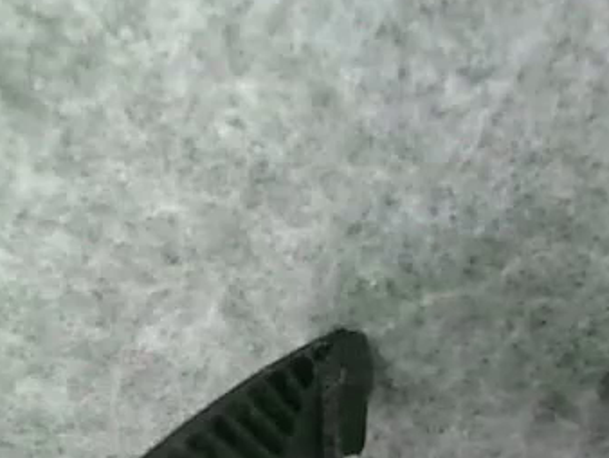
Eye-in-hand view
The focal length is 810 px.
Operator: Which is nearer to us in this shot, the spot at pixel x=499, y=71 or the spot at pixel x=319, y=294? Reply in plain English.
Robot: That would be the spot at pixel x=499, y=71.
Operator: Is the spot at pixel x=299, y=137 nearer than 3 inches to the camera or not? Return a boolean.
Robot: False
Operator: What's the depth of the spot at pixel x=238, y=159 in this frame? Round it. Reply in plain English.
Robot: It's about 6 inches away.
